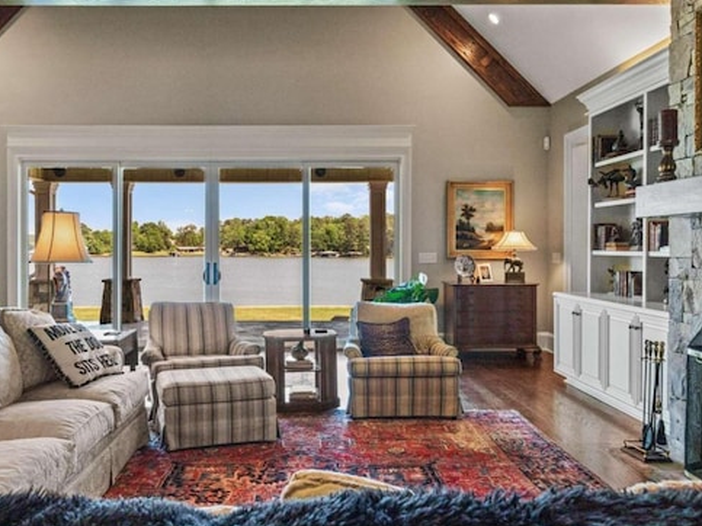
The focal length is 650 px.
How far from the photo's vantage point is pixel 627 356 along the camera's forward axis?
4.70 meters

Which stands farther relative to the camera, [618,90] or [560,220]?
[560,220]

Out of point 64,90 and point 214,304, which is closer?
point 214,304

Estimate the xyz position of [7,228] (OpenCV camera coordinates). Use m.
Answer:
(-3.65, -0.36, 6.69)

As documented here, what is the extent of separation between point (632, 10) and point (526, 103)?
85.5 inches

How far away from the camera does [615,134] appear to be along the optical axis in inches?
226

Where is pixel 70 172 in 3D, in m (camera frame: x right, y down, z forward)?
(-3.02, -0.98, 6.78)

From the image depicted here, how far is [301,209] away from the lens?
7043mm

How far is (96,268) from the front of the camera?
685 cm

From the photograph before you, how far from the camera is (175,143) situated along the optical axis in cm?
675

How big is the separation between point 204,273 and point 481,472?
13.9ft

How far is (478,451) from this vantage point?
390 centimetres

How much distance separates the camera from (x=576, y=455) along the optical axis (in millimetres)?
3889

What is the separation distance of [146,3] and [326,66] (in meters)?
3.17

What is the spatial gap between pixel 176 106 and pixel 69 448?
4916 mm

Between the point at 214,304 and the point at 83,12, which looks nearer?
the point at 214,304

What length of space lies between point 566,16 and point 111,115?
4.53m

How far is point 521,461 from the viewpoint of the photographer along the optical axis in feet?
12.3

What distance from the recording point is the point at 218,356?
4517mm

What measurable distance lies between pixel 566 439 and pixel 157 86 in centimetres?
520

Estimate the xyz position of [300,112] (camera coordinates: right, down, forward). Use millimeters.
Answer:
(-547, -1611, 6888)

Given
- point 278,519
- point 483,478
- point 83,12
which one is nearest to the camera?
point 278,519

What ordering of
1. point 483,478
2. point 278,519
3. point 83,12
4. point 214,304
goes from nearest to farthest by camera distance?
point 278,519
point 483,478
point 214,304
point 83,12
